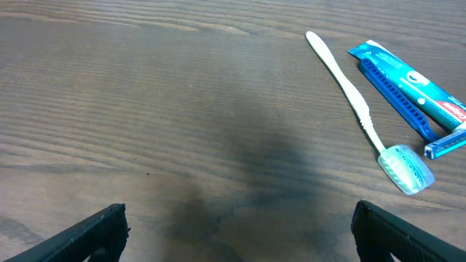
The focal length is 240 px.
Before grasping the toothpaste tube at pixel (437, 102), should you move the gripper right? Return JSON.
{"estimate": true}
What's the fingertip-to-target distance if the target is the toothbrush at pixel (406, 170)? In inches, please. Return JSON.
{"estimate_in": 6.1}
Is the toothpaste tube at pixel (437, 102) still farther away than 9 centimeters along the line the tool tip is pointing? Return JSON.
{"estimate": true}
